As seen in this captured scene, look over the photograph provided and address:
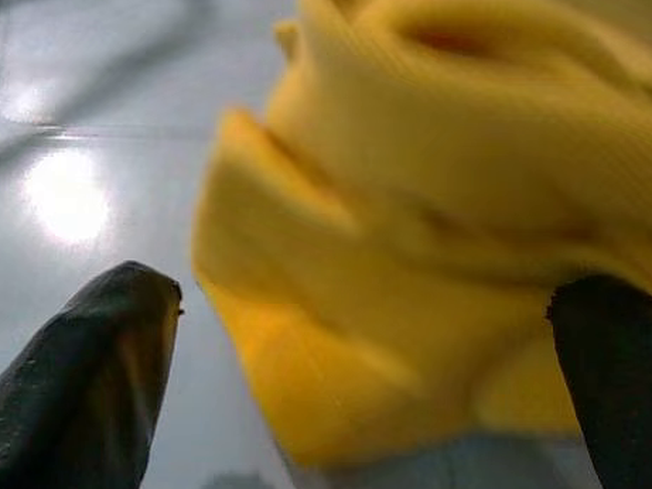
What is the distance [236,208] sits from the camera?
114mm

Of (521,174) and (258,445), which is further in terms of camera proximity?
(258,445)

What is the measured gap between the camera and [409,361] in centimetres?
10.4

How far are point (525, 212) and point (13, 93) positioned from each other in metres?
0.16

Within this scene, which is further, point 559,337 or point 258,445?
point 258,445

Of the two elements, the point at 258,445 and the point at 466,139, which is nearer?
the point at 466,139

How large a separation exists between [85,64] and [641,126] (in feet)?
0.55

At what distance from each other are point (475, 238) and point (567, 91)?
2.6 centimetres

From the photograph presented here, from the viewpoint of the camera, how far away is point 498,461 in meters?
0.12

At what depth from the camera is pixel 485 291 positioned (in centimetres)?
9.7

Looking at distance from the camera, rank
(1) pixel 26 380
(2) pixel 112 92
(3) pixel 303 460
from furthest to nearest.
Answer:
(2) pixel 112 92
(3) pixel 303 460
(1) pixel 26 380

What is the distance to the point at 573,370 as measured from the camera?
0.297 ft

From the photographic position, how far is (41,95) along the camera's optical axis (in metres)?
0.18

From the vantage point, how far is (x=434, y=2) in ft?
0.26

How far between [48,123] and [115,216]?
4.1cm

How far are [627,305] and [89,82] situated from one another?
6.46 inches

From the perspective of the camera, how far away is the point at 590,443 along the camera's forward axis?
0.09 metres

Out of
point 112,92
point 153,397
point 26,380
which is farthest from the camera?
point 112,92

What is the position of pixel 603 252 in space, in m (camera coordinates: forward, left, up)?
(0.086, -0.042, -0.001)

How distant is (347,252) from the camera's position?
10.3 cm

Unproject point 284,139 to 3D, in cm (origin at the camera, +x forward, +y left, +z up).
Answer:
(10.6, 0.8, 1.9)

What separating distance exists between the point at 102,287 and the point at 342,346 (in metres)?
0.05

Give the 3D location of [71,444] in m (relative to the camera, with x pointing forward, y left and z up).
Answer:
(0.062, 0.028, -0.022)
